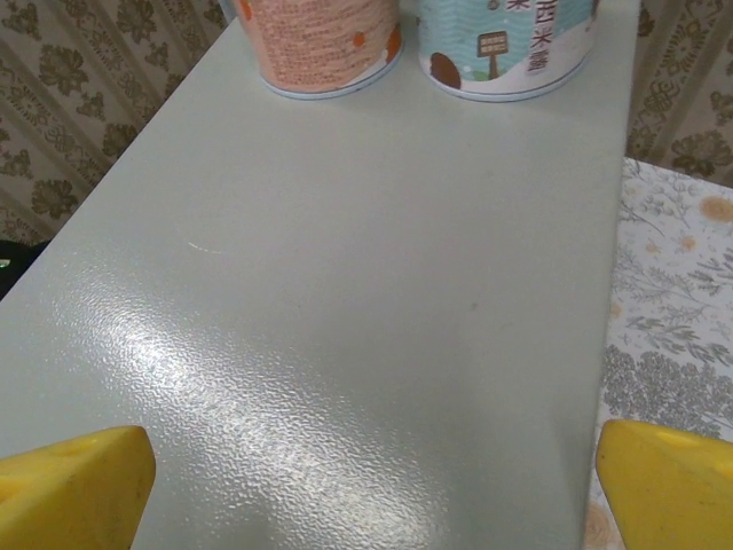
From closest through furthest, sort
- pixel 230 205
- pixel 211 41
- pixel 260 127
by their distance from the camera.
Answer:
pixel 230 205, pixel 260 127, pixel 211 41

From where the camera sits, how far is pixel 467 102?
18.9cm

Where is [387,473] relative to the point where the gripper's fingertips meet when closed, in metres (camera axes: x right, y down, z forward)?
(0.003, 0.016, 0.023)

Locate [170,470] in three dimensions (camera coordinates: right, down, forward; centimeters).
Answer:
(-5.6, 5.5, 12.5)

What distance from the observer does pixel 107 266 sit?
6.70 inches

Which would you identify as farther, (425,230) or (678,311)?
(678,311)

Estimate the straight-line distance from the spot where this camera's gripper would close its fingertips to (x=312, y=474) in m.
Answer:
0.035

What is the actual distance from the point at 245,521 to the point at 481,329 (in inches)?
3.28

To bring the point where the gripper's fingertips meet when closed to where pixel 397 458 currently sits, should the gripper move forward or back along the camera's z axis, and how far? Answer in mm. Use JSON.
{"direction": "forward", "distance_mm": 24}

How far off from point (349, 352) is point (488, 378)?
1.62 inches

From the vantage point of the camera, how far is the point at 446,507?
110 mm

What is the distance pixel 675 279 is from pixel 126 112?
0.841m

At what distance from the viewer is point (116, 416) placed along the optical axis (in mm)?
136

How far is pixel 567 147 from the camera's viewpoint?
16.7cm

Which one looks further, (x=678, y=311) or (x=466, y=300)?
(x=678, y=311)

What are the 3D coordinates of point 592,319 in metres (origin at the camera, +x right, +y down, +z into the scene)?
(0.065, 0.013, 0.130)

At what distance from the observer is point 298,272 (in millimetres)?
155

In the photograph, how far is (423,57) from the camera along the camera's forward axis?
0.645 feet

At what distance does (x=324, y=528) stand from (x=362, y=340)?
51mm

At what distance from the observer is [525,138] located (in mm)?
173

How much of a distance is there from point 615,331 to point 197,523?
1.569ft

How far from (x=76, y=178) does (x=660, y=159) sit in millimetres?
882

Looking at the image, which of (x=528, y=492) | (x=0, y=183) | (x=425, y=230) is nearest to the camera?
(x=528, y=492)

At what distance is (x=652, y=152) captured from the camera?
594 mm

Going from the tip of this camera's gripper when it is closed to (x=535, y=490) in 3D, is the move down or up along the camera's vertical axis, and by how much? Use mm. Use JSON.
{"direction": "down", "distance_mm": 17}

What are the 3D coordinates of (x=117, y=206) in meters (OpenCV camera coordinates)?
(-0.106, -0.029, 0.187)

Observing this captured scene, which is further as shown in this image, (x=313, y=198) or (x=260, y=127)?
(x=260, y=127)
